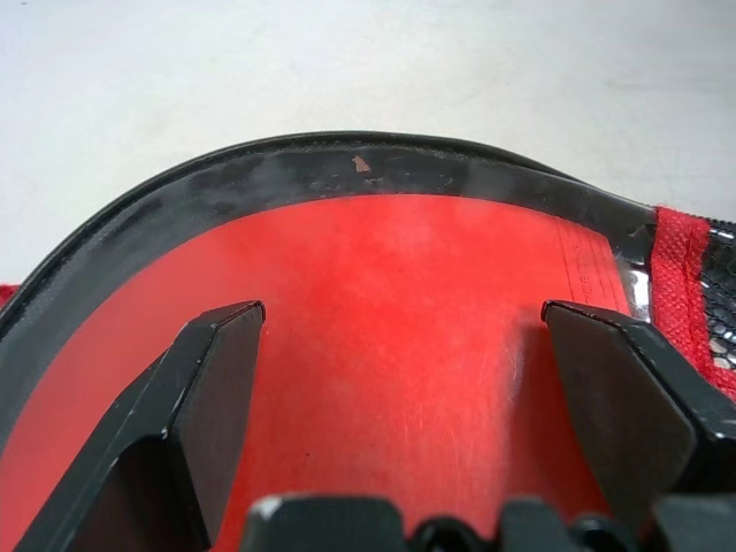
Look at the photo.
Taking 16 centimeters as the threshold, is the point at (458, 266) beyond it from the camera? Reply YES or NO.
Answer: NO.
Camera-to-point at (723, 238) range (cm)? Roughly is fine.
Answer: 11
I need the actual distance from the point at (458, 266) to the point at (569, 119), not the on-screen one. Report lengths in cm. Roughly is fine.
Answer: 9
